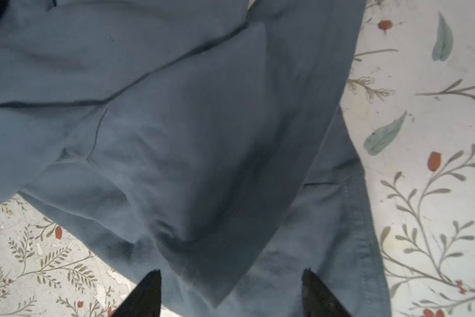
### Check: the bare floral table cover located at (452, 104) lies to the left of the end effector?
Nope

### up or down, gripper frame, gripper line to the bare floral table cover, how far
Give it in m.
0.053 up

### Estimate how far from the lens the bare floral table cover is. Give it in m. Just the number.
0.135

